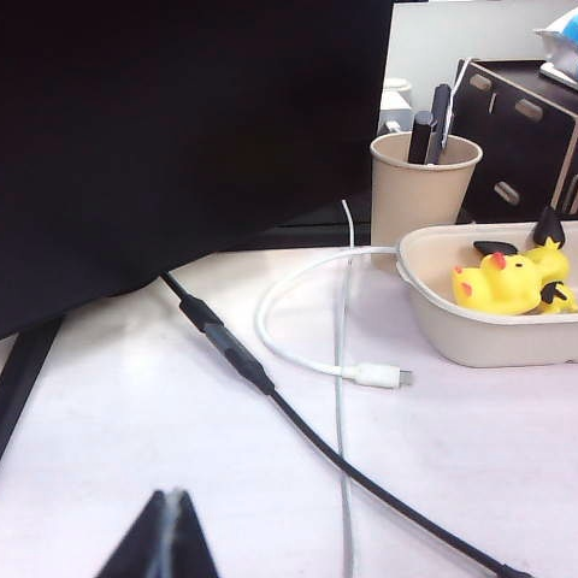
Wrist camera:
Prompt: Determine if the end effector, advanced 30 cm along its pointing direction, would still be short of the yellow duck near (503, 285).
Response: no

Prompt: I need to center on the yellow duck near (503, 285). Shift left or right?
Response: right

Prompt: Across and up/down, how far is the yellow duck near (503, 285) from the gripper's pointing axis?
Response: right by 17.6 cm; down by 8.1 cm

